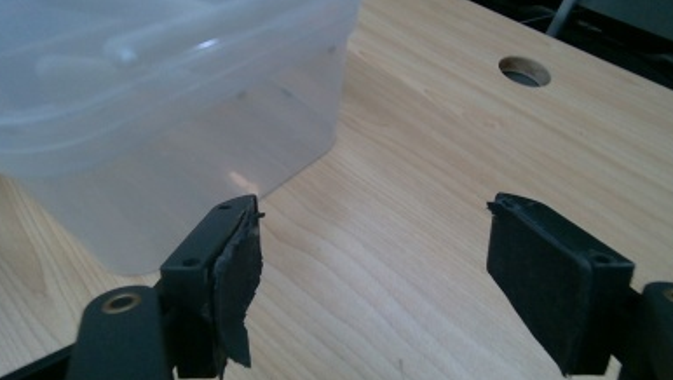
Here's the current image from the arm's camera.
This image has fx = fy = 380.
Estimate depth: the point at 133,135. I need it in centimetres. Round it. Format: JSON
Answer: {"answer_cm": 15}
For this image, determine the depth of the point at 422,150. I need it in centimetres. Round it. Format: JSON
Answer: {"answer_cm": 28}
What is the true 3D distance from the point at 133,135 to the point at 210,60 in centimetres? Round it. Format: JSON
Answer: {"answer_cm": 4}
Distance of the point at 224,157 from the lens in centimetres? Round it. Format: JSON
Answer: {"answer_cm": 19}
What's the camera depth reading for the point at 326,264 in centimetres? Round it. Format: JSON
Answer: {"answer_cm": 22}
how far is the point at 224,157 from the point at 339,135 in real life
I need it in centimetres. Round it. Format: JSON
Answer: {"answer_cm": 11}
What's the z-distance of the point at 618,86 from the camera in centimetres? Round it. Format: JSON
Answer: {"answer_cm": 35}
